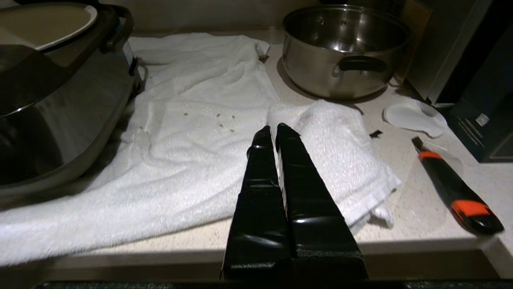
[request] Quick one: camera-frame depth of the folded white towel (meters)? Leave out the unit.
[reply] 0.343
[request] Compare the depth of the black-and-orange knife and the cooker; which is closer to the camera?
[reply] cooker
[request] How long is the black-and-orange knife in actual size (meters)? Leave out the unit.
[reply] 0.173
